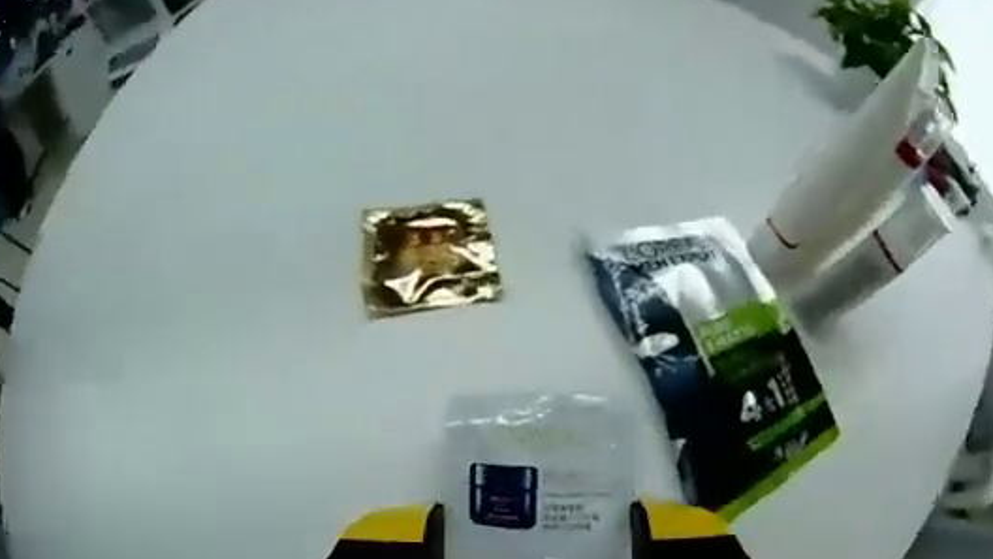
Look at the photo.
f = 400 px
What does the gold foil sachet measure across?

0.064 metres

